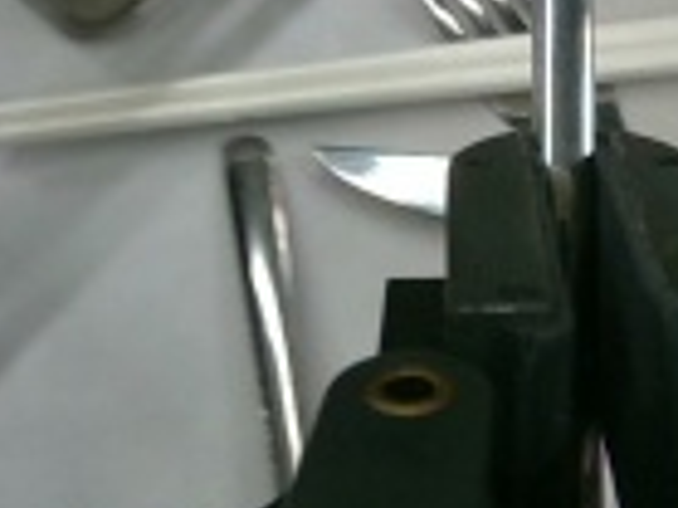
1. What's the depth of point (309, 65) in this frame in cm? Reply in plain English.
22.0 centimetres or so.
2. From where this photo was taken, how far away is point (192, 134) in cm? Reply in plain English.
Somewhere near 22.1 centimetres.
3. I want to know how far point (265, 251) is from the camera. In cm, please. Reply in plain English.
Point (265, 251) sits about 21.1 centimetres away.
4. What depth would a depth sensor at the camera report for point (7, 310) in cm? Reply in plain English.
I'd estimate 21.3 centimetres.
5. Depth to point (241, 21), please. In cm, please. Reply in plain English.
The depth is 22.7 centimetres.
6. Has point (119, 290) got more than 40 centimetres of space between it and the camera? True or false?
False
